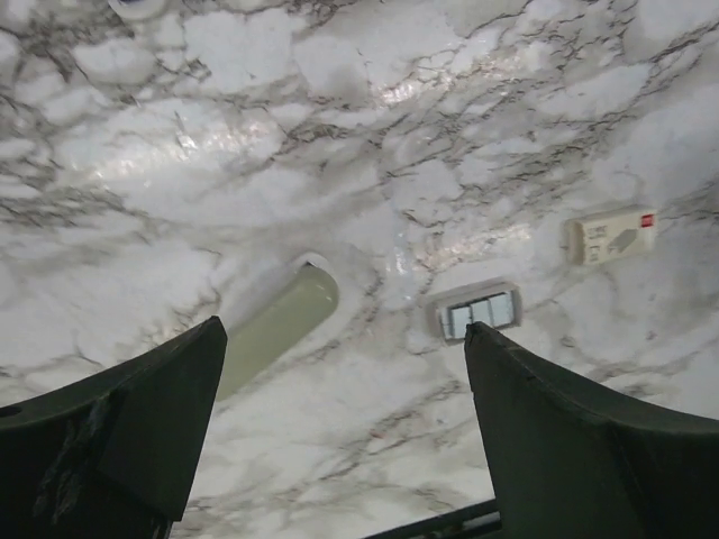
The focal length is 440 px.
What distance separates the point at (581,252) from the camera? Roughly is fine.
29 cm, roughly.
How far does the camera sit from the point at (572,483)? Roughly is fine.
Around 7 cm.
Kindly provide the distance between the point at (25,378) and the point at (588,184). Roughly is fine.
Somewhere around 38 cm.
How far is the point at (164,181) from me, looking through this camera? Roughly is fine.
Depth: 25 cm.
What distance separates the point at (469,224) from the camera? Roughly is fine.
29 cm, roughly.
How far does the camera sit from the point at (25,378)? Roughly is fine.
About 28 cm.
